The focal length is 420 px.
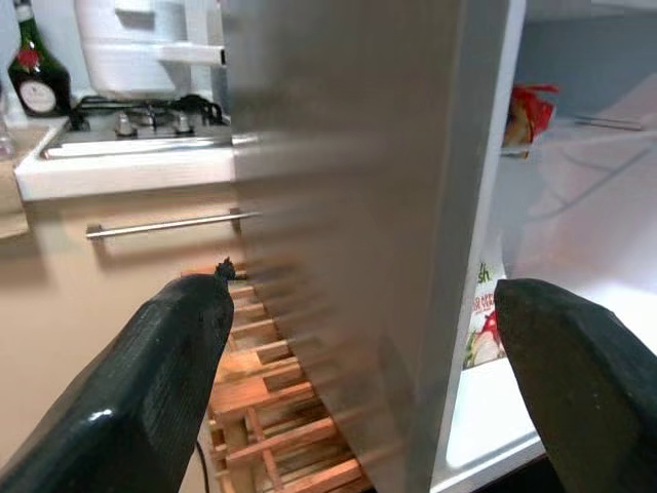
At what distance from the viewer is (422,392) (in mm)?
228

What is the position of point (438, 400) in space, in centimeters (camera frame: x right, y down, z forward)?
(5.8, 8.3, 23.0)

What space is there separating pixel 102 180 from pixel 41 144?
157mm

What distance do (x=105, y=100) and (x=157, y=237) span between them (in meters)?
0.386

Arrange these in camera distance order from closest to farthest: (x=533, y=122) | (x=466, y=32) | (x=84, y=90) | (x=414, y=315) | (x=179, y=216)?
1. (x=466, y=32)
2. (x=414, y=315)
3. (x=533, y=122)
4. (x=179, y=216)
5. (x=84, y=90)

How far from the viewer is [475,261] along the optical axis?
0.193m

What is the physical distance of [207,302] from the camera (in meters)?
0.083

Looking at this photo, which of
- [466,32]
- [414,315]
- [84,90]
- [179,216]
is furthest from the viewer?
[84,90]

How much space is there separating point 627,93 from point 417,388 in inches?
16.32

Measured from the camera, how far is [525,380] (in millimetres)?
88

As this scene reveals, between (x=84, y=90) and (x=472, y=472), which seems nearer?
(x=472, y=472)

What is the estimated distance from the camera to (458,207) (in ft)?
0.577

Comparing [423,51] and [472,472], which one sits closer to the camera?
[423,51]

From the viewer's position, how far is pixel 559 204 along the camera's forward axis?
523 millimetres

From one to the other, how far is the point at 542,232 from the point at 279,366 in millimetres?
367

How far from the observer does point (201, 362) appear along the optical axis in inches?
3.09

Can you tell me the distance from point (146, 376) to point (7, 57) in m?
1.042

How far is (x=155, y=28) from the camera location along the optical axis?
0.717 meters

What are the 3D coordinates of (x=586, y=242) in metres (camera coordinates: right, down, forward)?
(0.313, -0.007, 0.513)

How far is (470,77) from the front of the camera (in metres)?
0.154

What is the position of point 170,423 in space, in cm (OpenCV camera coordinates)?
(-2.6, 2.8, 6.6)

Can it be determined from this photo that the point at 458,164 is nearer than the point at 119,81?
Yes

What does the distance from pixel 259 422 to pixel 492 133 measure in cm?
31.1
